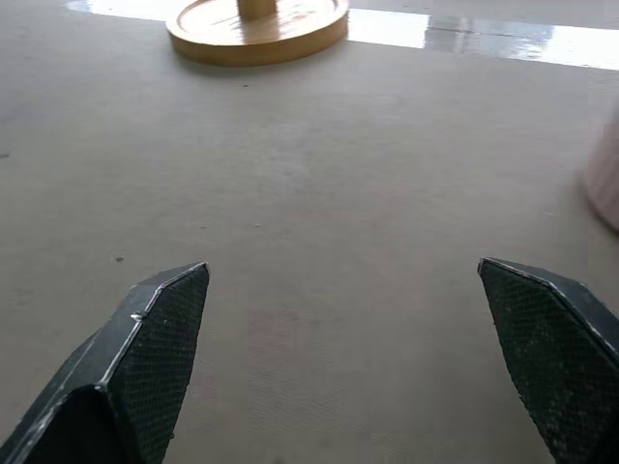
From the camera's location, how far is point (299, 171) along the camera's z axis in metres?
0.175

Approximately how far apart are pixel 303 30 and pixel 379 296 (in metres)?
0.200

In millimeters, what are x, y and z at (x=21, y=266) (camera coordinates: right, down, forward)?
(-111, 14, 148)

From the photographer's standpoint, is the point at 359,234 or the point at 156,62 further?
the point at 156,62

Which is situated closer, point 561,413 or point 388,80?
point 561,413

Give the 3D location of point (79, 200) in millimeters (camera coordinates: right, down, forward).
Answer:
(-102, -14, 172)

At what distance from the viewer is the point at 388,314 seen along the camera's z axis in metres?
0.122

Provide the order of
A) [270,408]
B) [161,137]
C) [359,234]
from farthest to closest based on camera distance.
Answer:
[161,137]
[359,234]
[270,408]

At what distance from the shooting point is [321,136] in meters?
0.192

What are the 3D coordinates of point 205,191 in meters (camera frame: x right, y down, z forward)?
(-0.044, -0.018, 0.171)

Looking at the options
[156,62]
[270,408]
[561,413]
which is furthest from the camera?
[156,62]

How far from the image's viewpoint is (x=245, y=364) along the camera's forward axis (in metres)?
0.114

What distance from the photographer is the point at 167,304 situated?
3.08 inches

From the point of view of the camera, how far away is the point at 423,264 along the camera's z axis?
0.441ft

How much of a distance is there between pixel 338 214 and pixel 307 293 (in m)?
0.040

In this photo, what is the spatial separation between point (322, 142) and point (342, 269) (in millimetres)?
78

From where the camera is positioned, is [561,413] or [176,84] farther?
[176,84]

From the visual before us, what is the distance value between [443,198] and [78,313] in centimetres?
14.4

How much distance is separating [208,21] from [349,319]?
9.96 inches

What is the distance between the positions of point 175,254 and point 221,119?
0.312ft

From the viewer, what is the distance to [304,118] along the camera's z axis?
0.669ft

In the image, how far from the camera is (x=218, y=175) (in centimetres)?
17.7

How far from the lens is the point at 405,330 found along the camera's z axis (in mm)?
117
